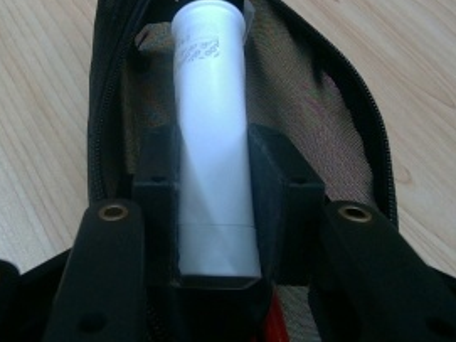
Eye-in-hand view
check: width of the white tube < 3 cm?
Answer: Yes.
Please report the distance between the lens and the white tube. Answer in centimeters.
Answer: 9.0
